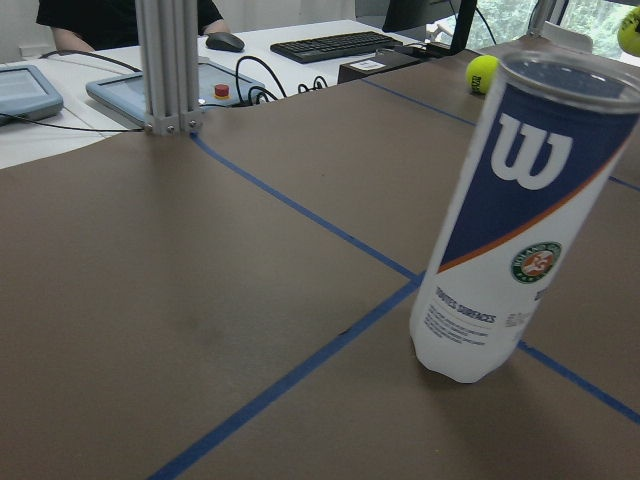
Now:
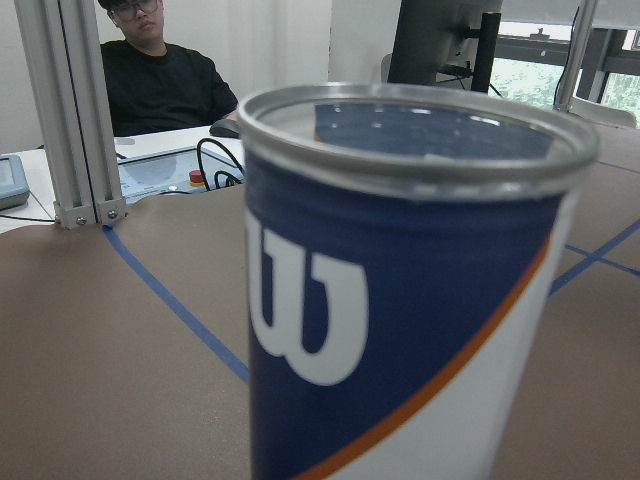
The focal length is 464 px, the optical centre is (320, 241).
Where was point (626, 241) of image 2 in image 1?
hidden
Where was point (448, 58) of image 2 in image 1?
out of view
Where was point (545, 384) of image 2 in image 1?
hidden
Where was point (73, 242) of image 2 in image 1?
[167, 146]
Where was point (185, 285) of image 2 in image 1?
[276, 180]
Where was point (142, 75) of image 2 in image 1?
out of view
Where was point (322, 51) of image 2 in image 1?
out of view
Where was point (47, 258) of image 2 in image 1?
[154, 158]
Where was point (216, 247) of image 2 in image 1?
[286, 151]
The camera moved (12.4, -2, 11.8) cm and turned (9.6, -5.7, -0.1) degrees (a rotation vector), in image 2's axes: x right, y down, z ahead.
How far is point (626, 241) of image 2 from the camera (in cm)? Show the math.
Same point in image 1: hidden, so can't triangulate
Depth ≈ 54.6 cm
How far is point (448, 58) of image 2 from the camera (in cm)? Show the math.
Same point in image 1: out of view, so can't triangulate
Depth ≈ 108.1 cm
